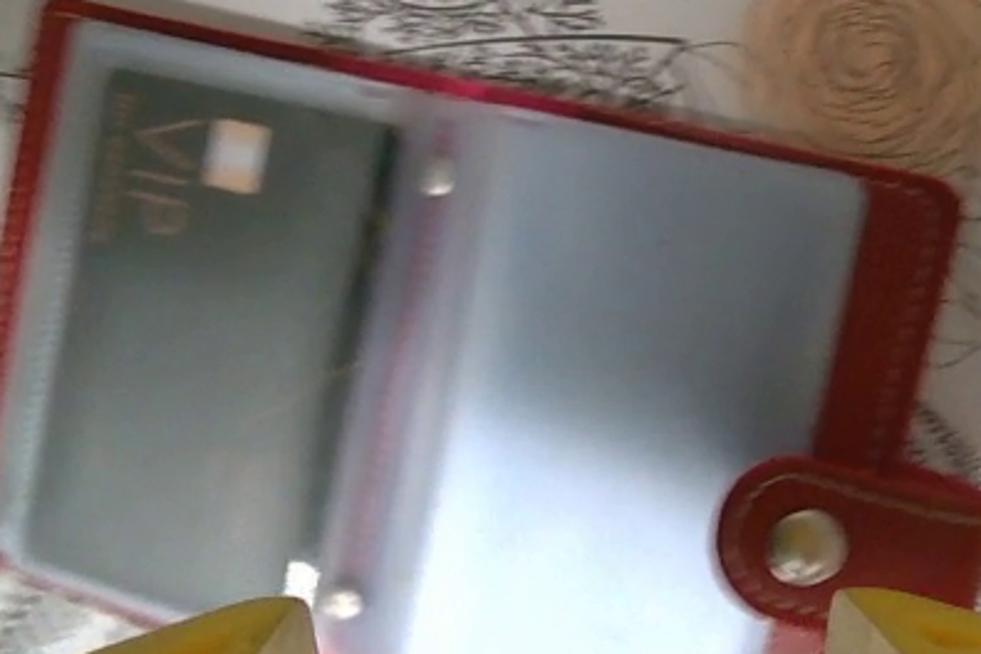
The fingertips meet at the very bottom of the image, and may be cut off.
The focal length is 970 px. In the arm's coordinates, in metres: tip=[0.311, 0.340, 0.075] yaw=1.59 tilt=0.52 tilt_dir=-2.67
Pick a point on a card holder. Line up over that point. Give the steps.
Card holder: pixel (457, 362)
Where the gripper would land: (662, 504)
Offset right in the picture ≈ -0.034 m
Offset up in the picture ≈ 0.022 m
Picture right, in the arm's axes = (cos(yaw), sin(yaw)) = (cos(1.59), sin(1.59)) = (-0.019, 1.000)
Picture up, in the arm's axes = (-sin(yaw), cos(yaw)) = (-1.000, -0.019)
Move = offset right * picture right + offset up * picture up = -0.034 * (-0.019, 1.000) + 0.022 * (-1.000, -0.019) = (-0.021, -0.034) m
Target = tip + move = (0.311, 0.340) + (-0.021, -0.034) = (0.290, 0.306) m
Distance to move = sqrt((-0.021)^2 + (-0.034)^2) = 0.040 m
Already lined up (within 0.02 m)? 0.040 >= 0.02, so no
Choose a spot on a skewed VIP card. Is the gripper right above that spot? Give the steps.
Skewed VIP card: pixel (224, 263)
Where the gripper would land: (662, 504)
Offset right in the picture ≈ -0.076 m
Offset up in the picture ≈ 0.039 m
Picture right, in the arm's axes = (cos(yaw), sin(yaw)) = (cos(1.59), sin(1.59)) = (-0.019, 1.000)
Picture up, in the arm's axes = (-sin(yaw), cos(yaw)) = (-1.000, -0.019)
Move = offset right * picture right + offset up * picture up = -0.076 * (-0.019, 1.000) + 0.039 * (-1.000, -0.019) = (-0.038, -0.077) m
Target = tip + move = (0.311, 0.340) + (-0.038, -0.077) = (0.273, 0.263) m
Distance to move = sqrt((-0.038)^2 + (-0.077)^2) = 0.086 m
Lined up (within 0.02 m)? 0.086 >= 0.02, so no
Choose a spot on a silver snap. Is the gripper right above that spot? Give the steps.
Silver snap: pixel (808, 548)
Where the gripper would land: (662, 504)
Offset right in the picture ≈ 0.022 m
Offset up in the picture ≈ -0.001 m
Picture right, in the arm's axes = (cos(yaw), sin(yaw)) = (cos(1.59), sin(1.59)) = (-0.019, 1.000)
Picture up, in the arm's axes = (-sin(yaw), cos(yaw)) = (-1.000, -0.019)
Move = offset right * picture right + offset up * picture up = 0.022 * (-0.019, 1.000) + (-0.001) * (-1.000, -0.019) = (0.001, 0.022) m
Target = tip + move = (0.311, 0.340) + (0.001, 0.022) = (0.312, 0.362) m
Distance to move = sqrt(0.001^2 + 0.022^2) = 0.022 m
Lined up (within 0.02 m)? 0.022 >= 0.02, so no
